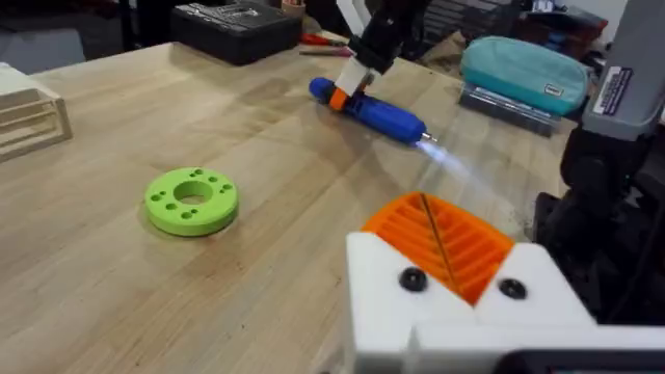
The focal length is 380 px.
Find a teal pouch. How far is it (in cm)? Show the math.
Location: (511, 67)
Edge pixels: (516, 99), (535, 45)
Apparent span = sqrt((535 - 516)^2 + (99 - 45)^2) = 57 px
True span ≈ 11.8 cm
Distance from the camera = focal length * true span / apparent span = 380 * 11.8 / 57 = 78.7 cm
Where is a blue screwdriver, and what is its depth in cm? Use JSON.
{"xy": [384, 117], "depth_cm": 58.4}
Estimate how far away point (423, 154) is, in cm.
58.4
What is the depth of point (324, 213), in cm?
42.8
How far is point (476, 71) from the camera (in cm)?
77.0
